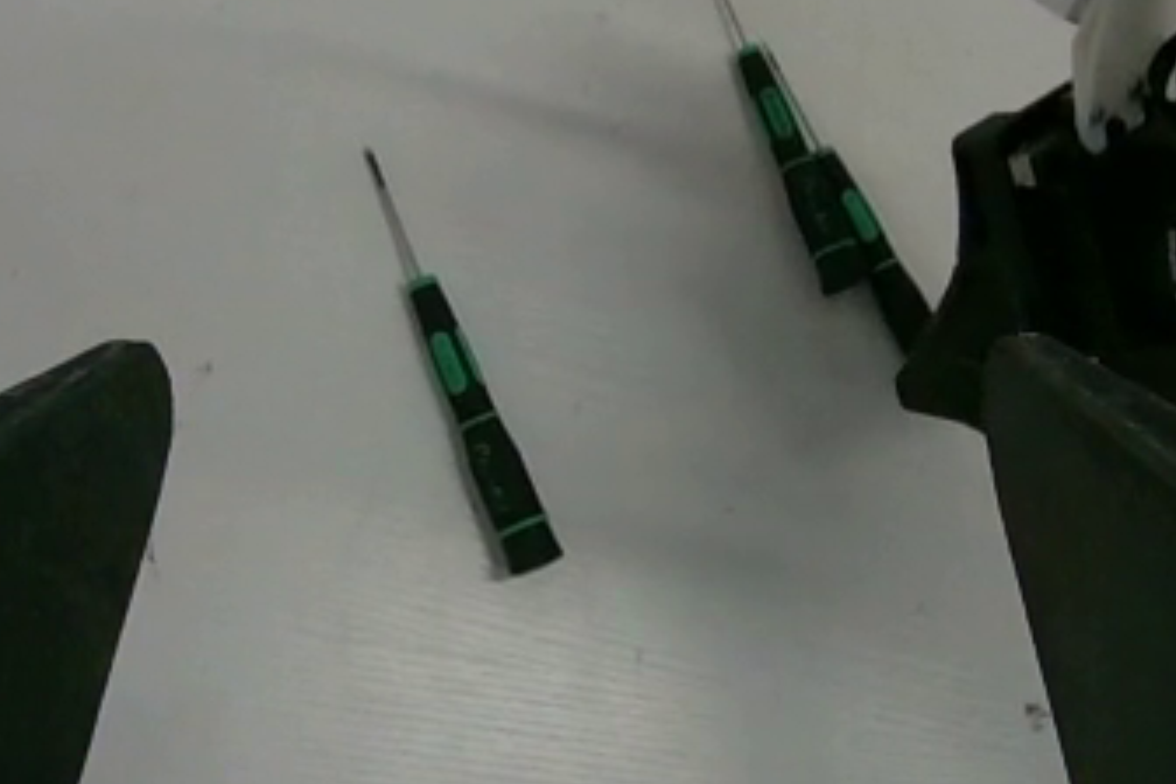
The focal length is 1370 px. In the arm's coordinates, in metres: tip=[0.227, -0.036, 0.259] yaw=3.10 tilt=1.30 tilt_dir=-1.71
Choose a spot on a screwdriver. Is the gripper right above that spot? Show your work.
Screwdriver: pixel (512, 512)
Spot straight below the gripper: (279, 623)
Error right in the image ≈ 0.063 m
Error up in the image ≈ 0.033 m
Image right, in the arm's axes = (cos(yaw), sin(yaw)) = (cos(3.10), sin(3.10)) = (-0.999, 0.042)
Image up, in the arm's axes = (-sin(yaw), cos(yaw)) = (-0.042, -0.999)
Move = error right * image right + error up * image up = 0.063 * (-0.999, 0.042) + 0.033 * (-0.042, -0.999) = (-0.064, -0.030) m
Target = tip + move = (0.227, -0.036) + (-0.064, -0.030) = (0.163, -0.066) m
Distance to move = sqrt((-0.064)^2 + (-0.030)^2) = 0.071 m
Lined up (within 0.02 m)? 0.071 >= 0.02, so no
